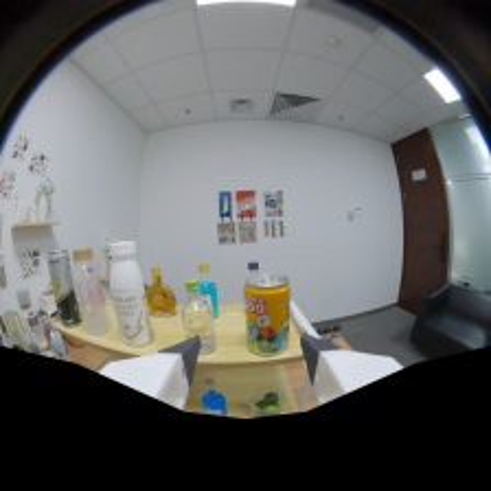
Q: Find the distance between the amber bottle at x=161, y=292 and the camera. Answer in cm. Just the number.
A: 32.3
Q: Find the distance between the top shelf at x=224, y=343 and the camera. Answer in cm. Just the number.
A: 24.4
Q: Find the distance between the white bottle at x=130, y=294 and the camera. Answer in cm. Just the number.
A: 21.1
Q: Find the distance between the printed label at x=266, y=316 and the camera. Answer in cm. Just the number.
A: 20.2
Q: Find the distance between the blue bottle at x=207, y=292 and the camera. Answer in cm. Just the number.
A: 31.7
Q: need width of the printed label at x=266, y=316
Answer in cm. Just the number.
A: 4.6
